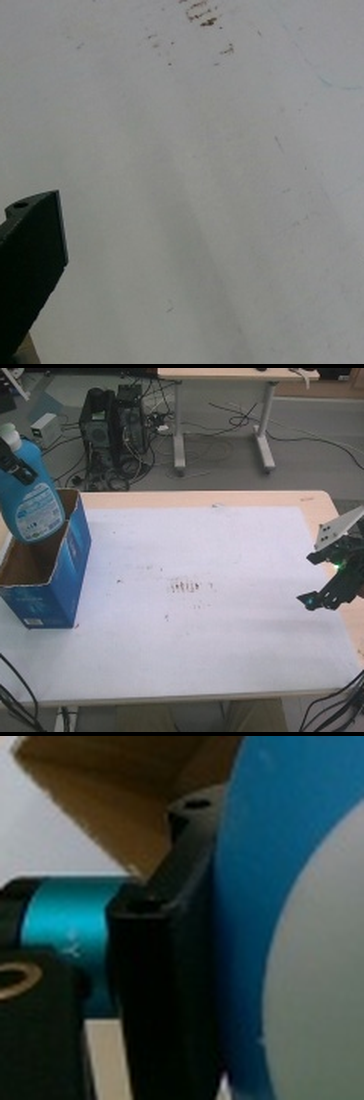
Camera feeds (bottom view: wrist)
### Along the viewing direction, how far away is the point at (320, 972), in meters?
Roughly 0.064 m from the viewpoint.

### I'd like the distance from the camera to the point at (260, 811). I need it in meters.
Somewhere near 0.087 m.

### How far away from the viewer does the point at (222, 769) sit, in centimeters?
Its depth is about 46.9 cm.

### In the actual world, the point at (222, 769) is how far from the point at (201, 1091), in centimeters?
Somewhere around 39.0 cm.

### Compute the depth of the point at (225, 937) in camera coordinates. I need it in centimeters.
I'd say 9.2 cm.

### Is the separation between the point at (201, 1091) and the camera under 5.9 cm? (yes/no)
no

